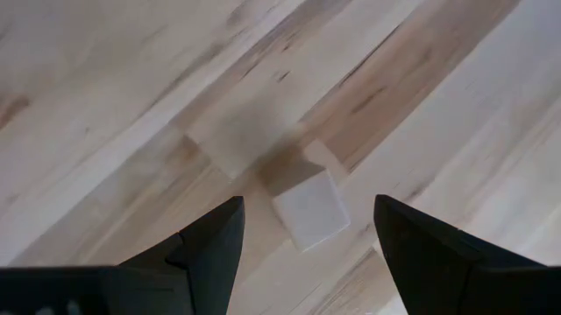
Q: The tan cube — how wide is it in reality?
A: Something like 3.0 cm.
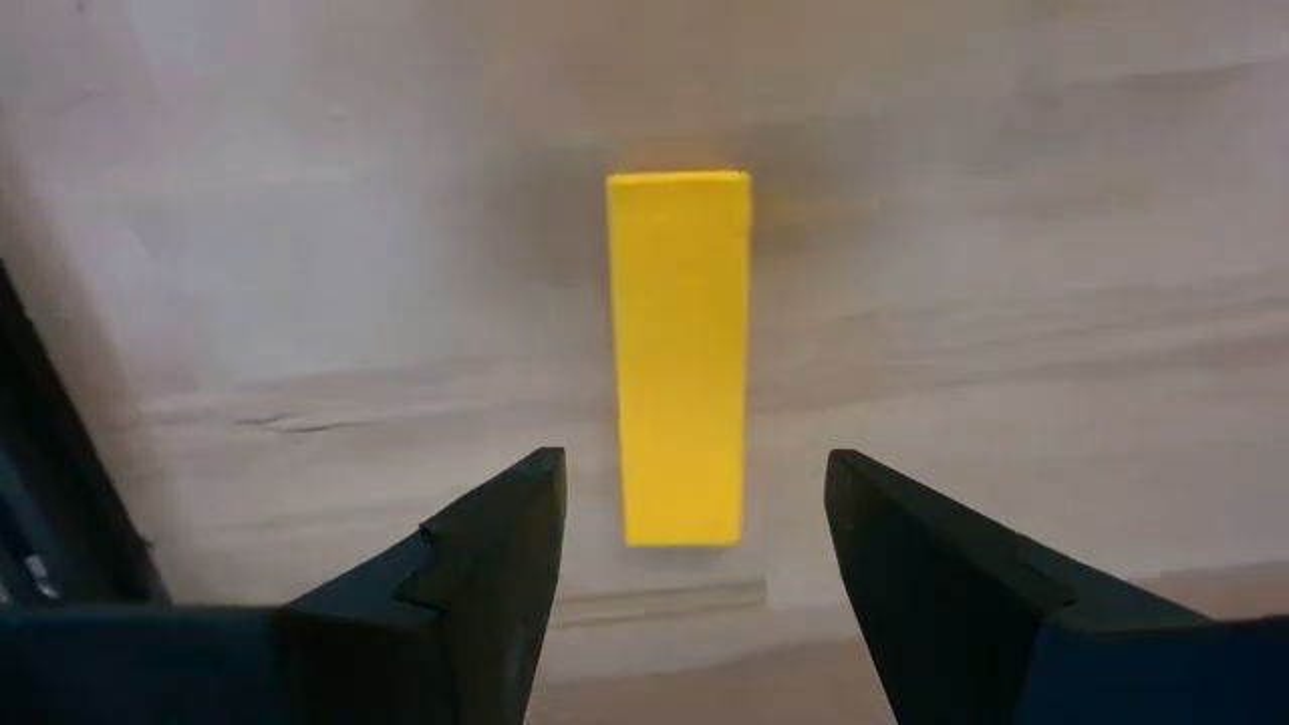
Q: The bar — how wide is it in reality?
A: Something like 2.9 cm.
